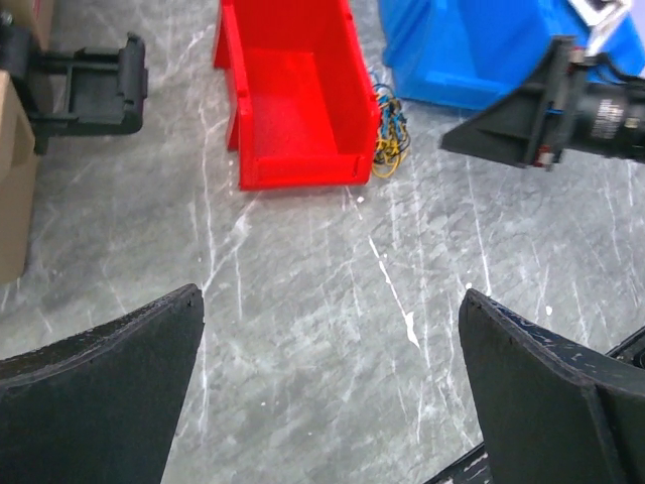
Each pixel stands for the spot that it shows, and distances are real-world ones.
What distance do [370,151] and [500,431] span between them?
31.0cm

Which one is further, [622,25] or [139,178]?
[622,25]

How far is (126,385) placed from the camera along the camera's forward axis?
100mm

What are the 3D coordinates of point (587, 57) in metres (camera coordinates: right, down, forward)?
(0.196, -0.137, 0.309)

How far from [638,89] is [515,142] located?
3.85 inches

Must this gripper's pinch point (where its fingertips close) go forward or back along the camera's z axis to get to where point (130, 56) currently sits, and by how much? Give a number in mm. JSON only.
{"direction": "forward", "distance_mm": 83}

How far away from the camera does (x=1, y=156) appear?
18.3 centimetres

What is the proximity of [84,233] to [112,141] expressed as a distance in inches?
3.28

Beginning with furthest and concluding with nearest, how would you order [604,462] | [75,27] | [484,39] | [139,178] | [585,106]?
1. [484,39]
2. [75,27]
3. [139,178]
4. [585,106]
5. [604,462]

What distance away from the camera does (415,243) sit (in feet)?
1.431

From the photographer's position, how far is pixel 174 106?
402 mm

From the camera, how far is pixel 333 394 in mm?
360

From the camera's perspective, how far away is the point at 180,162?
38.6cm

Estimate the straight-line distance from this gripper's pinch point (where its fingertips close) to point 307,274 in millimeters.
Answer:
240

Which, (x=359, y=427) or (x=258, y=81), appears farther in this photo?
(x=258, y=81)

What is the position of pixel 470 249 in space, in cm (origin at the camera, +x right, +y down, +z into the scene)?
(15.8, 0.8, 45.6)

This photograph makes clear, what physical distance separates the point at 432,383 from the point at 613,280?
0.296m

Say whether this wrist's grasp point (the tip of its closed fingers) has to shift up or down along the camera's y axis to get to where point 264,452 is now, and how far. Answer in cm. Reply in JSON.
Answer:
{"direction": "down", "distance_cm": 14.1}

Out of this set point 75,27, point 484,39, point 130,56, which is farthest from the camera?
point 484,39

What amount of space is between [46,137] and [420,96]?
356 millimetres

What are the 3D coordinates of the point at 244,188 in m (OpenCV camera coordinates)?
(-0.064, -0.045, 0.366)

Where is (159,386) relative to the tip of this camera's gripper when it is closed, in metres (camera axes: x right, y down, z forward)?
(-0.046, 0.020, -0.032)

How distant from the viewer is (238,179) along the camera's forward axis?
397 millimetres

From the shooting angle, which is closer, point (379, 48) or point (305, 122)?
point (305, 122)

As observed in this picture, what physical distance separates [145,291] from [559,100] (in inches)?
13.72

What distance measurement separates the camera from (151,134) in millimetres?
385

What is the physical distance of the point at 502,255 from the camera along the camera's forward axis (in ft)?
1.534
